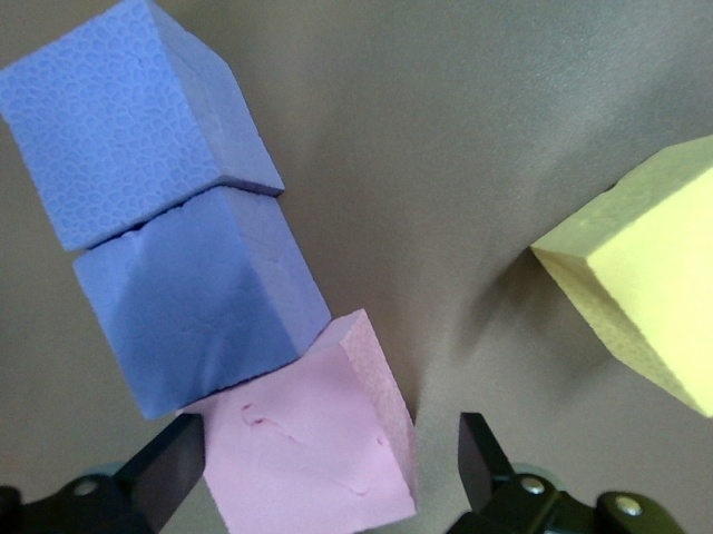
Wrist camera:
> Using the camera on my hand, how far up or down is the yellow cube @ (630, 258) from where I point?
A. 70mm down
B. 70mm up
B
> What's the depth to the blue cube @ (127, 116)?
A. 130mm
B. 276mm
A
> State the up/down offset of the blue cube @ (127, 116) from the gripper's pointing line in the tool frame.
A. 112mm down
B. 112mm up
B
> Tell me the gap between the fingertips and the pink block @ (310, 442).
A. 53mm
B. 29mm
B
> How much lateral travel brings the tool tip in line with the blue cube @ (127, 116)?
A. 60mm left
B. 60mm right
A
